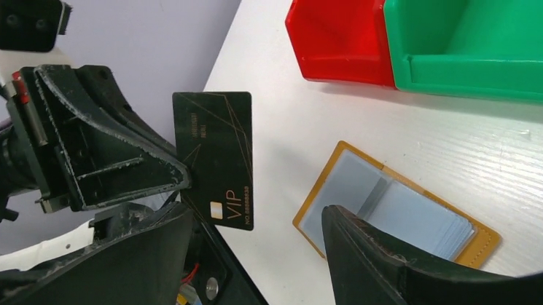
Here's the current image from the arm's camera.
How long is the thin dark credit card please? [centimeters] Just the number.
8.3
